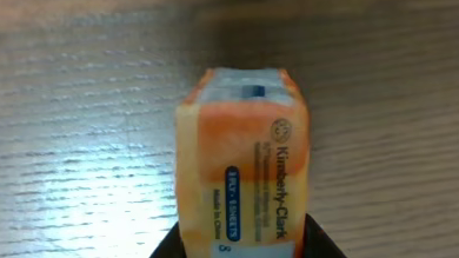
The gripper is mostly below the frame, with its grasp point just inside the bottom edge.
**Question:** Is the gap between the fingertips and the packet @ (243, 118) smaller than 81 millimetres? Write 1 for yes and 0 for no.
**Answer:** 1

